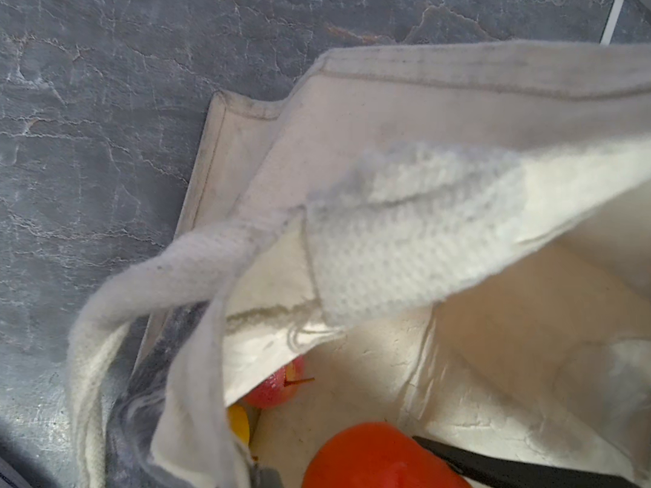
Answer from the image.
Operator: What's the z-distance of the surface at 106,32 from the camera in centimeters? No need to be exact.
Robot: 26 cm
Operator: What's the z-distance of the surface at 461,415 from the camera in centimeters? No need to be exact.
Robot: 31 cm
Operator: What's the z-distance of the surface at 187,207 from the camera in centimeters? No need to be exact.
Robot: 30 cm
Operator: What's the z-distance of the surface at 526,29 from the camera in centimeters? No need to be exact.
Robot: 46 cm
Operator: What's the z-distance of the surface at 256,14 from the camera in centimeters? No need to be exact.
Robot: 31 cm
